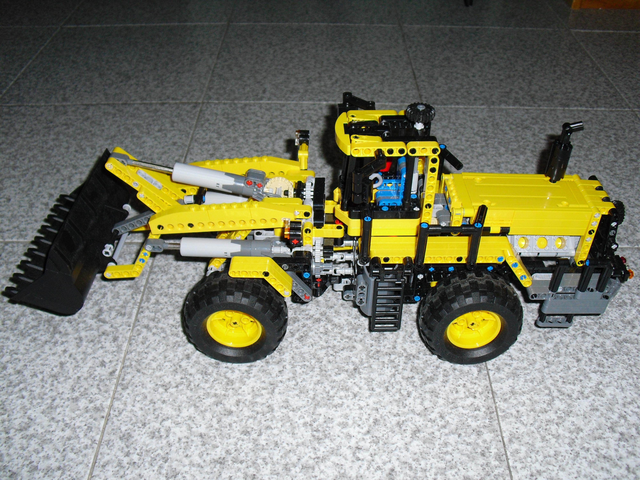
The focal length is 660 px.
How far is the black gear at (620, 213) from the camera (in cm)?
53.6
